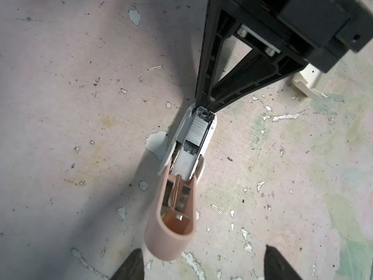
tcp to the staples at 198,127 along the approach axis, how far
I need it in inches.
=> roughly 3.4 inches
